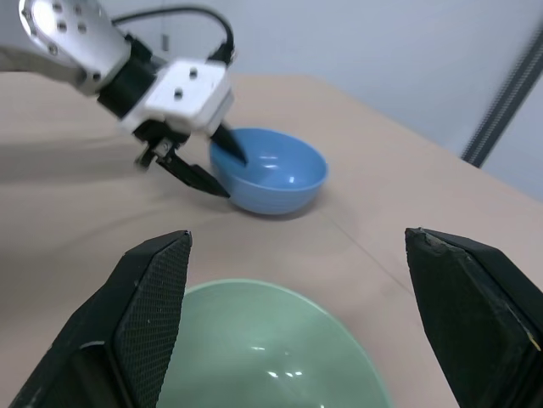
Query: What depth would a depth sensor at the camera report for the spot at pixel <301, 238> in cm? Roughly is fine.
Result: About 34cm from the camera.
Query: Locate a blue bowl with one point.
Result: <277, 174>
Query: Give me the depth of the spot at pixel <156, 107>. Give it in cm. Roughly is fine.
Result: Around 24cm.
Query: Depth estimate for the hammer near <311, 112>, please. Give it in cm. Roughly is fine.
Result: I don't see the hammer anywhere in the frame.
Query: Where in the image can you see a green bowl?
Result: <262, 348>
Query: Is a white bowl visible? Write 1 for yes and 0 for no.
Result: 0
